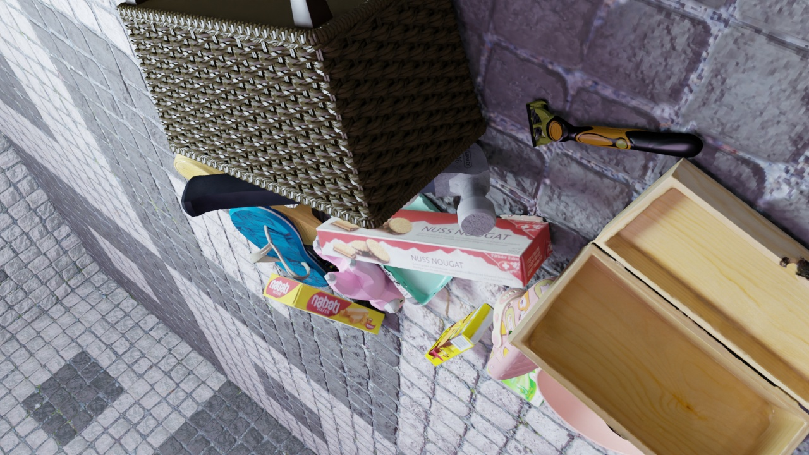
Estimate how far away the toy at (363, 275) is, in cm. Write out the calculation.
Opposite edges: (316, 253), (400, 293)
Actual span parallel to the image plane: about 13.9 cm
Apparent span = sqrt((400 - 316)^2 + (293 - 253)^2) = 93 px
Focal length: about 580 px
Depth = focal length * actual span / apparent span = 580 * 13.9 / 93 = 86.7 cm
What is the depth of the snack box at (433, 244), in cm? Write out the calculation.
Opposite edges: (318, 239), (552, 251)
Actual span parallel to the image plane: about 26.6 cm
Apparent span = sqrt((552 - 318)^2 + (251 - 239)^2) = 234 px
Depth = focal length * actual span / apparent span = 580 * 26.6 / 234 = 65.9 cm
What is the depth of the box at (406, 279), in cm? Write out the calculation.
Opposite edges: (419, 194), (419, 305)
Actual span parallel to the image plane: about 14.5 cm
Apparent span = 305 - 194 = 111 px
Depth = focal length * actual span / apparent span = 580 * 14.5 / 111 = 75.8 cm
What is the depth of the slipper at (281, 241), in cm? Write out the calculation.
Opposite edges: (247, 207), (320, 287)
Actual span parallel to the image plane: about 18.1 cm
Apparent span = sqrt((320 - 247)^2 + (287 - 207)^2) = 108 px
Depth = focal length * actual span / apparent span = 580 * 18.1 / 108 = 97.2 cm
